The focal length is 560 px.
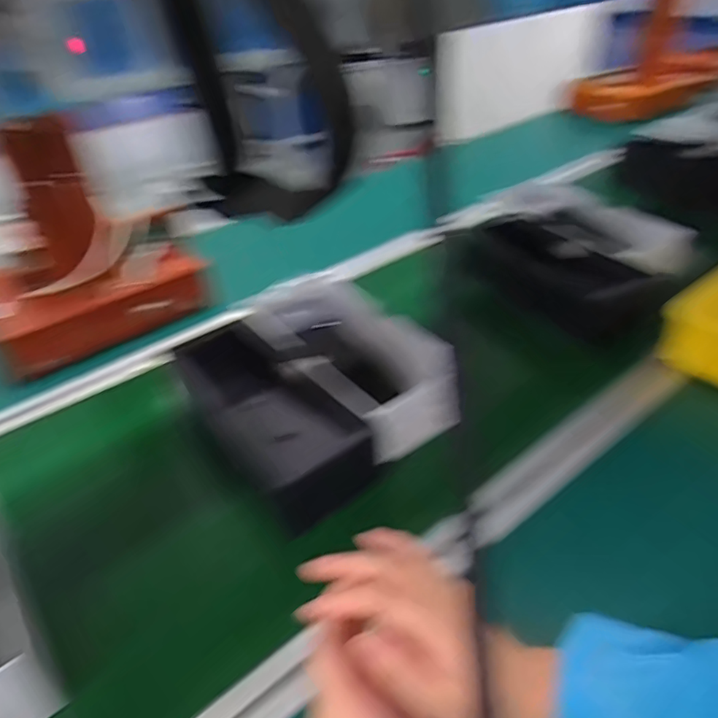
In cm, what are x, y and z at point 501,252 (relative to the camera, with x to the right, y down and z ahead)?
(19.8, -14.7, 77.4)

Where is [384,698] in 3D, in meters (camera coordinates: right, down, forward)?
(0.015, 0.192, 0.316)

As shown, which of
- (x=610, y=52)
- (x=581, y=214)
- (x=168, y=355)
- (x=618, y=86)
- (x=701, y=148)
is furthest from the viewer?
(x=610, y=52)

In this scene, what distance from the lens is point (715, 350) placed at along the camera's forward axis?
567mm

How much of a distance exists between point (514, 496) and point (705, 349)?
0.25 m

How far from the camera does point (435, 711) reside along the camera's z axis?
0.32 m

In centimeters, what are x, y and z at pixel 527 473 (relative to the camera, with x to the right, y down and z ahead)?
(18.9, 12.9, 62.6)

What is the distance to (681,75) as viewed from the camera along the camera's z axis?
1475mm

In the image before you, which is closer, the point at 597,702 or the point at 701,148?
the point at 597,702

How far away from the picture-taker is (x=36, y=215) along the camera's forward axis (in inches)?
26.12

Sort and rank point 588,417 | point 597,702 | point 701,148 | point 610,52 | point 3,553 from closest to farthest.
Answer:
1. point 597,702
2. point 3,553
3. point 588,417
4. point 701,148
5. point 610,52

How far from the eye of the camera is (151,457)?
79.5 centimetres

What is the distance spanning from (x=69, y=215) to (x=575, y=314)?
2.137 ft

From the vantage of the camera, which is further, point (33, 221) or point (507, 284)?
point (507, 284)

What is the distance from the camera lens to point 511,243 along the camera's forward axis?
763 millimetres

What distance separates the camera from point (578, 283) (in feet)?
2.37

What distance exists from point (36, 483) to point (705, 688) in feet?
2.43

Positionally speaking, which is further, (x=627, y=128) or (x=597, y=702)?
(x=627, y=128)

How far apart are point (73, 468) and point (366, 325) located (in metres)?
0.45

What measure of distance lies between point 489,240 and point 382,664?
0.59 meters

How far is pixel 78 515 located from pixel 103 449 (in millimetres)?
91

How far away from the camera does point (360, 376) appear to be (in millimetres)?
649

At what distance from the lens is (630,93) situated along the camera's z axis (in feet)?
4.35
